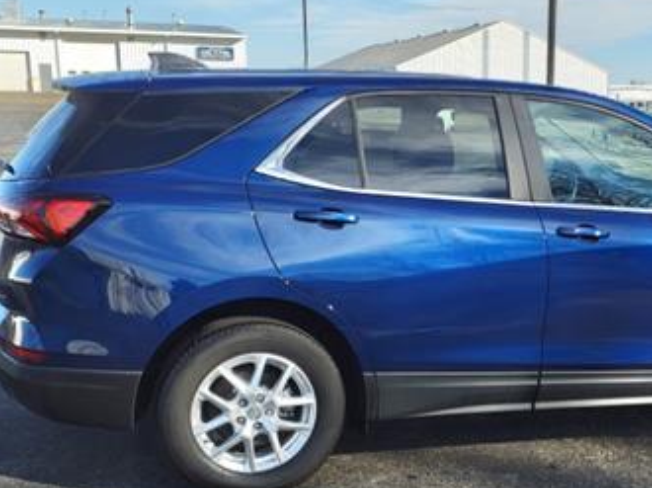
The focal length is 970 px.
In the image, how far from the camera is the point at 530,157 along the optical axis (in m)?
4.32

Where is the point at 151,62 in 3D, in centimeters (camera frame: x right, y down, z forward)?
(-97, -102, 573)

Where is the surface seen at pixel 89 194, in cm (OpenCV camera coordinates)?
(-92, -19, 397)

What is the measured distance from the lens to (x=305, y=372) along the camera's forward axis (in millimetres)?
4106

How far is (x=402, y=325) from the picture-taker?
4.12m

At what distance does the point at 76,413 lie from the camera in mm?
4051

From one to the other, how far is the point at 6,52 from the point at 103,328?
72836 mm

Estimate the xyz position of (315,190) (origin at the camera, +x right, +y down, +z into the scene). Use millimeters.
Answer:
(-41, -219, 4104)

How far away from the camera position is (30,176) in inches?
163

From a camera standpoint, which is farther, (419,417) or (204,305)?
(419,417)

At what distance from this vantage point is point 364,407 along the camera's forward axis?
4.23 meters

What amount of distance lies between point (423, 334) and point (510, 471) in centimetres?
83

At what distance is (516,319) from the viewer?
13.7 ft

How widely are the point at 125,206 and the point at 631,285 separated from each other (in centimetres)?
220

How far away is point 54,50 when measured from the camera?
7259 centimetres

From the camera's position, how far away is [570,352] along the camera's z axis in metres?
4.27

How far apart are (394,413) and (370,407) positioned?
116 millimetres

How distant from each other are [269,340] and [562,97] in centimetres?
176

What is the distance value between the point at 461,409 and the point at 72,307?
1697mm
